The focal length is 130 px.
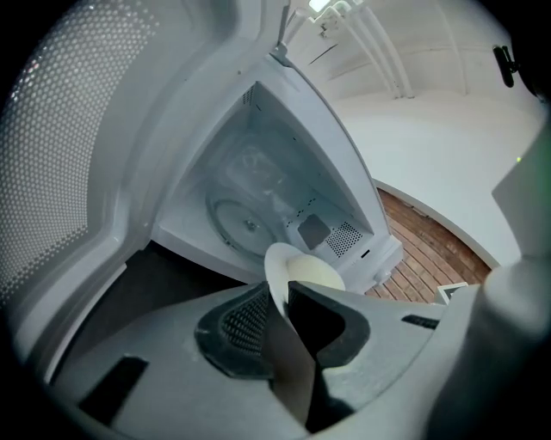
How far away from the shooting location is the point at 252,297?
0.266 ft

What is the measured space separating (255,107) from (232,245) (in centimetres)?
20.2

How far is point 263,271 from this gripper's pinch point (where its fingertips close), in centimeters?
11.3

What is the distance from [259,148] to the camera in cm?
33.5

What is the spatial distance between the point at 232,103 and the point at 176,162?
6.7 centimetres

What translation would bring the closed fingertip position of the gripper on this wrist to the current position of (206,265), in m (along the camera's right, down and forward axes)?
(-0.104, 0.011, 0.050)

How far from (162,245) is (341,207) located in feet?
1.116

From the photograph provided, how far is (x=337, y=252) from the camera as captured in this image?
25.1cm

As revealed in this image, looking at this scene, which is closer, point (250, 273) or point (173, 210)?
point (173, 210)

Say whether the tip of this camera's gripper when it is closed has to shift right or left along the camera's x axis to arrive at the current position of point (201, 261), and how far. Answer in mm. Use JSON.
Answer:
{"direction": "left", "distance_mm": 108}

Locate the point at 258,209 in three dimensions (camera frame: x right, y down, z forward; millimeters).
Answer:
(-57, -29, 407)

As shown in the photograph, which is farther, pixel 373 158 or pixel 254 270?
pixel 373 158

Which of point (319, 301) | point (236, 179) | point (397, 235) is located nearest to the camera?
point (319, 301)

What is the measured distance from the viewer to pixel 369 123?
109.3 cm

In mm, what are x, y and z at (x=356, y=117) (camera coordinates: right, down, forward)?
(1067, -1350, 1307)

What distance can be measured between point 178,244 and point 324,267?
0.605 ft

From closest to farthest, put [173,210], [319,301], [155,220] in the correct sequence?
1. [319,301]
2. [155,220]
3. [173,210]

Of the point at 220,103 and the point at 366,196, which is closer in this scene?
the point at 220,103

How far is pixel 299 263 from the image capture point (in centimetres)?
14.5

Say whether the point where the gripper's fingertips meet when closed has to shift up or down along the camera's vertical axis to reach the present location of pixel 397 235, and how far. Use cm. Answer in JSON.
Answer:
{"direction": "down", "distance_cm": 5.4}

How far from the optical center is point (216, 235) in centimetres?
18.8

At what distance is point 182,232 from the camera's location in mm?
142

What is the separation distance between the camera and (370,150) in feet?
3.112

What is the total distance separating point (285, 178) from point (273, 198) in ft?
0.248

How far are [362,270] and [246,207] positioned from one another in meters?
0.316

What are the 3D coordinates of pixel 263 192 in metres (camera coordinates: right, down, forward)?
(-0.041, -0.082, 0.412)

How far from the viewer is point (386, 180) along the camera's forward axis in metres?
0.741
